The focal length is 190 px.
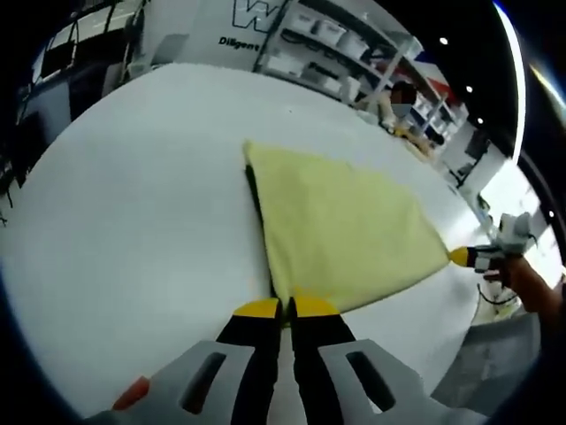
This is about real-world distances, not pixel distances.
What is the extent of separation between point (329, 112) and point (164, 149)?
594 millimetres

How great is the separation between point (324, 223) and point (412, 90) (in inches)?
63.72

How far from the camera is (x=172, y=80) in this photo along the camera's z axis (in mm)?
365

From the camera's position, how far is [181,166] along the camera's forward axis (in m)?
0.174

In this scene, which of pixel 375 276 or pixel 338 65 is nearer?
pixel 375 276

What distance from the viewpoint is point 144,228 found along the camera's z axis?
0.117 m

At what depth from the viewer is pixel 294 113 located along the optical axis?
1.401ft

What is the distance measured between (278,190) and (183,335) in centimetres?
15.8

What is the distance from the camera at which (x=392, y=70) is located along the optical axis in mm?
1649

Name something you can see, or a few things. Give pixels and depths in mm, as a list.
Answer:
- white table [133, 195]: 129 mm
- dark strip [256, 199]: 185 mm
- pale yellow garment [340, 221]: 204 mm

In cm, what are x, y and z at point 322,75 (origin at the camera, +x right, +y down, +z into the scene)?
(50.9, -198.9, 218.7)

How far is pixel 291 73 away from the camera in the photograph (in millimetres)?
1750

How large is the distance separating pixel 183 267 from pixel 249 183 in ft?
0.371

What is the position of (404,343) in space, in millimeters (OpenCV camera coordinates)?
(118, 131, 127)

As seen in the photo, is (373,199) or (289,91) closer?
(373,199)

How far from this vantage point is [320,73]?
2160 millimetres

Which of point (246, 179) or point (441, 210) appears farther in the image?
point (441, 210)

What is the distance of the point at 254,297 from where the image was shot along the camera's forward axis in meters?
0.121
